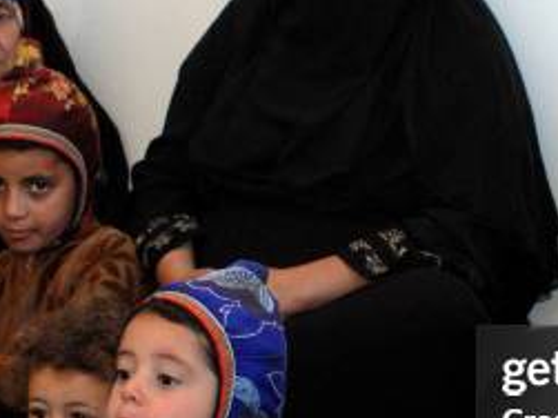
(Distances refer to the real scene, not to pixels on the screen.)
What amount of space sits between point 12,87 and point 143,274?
50 centimetres

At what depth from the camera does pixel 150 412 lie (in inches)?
101

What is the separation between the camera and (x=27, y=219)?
3.69 m

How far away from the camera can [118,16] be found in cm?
484

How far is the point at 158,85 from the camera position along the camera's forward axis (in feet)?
15.6

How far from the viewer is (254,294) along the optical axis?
9.05ft

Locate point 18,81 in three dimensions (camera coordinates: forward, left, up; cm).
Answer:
(389, 55, 27)

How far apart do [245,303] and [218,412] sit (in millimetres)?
183

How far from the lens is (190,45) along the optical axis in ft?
15.3

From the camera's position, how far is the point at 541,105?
12.6ft

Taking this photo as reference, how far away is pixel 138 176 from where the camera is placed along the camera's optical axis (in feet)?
13.2

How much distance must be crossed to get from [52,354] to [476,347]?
836mm

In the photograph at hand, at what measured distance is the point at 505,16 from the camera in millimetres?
3934

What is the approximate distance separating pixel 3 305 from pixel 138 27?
1.26 metres

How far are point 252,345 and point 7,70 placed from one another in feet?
6.56

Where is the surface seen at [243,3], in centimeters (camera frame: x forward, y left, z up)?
(408, 8, 46)

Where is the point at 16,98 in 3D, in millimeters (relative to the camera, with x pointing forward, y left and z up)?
(3803, 543, 228)

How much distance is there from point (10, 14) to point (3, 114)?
872mm
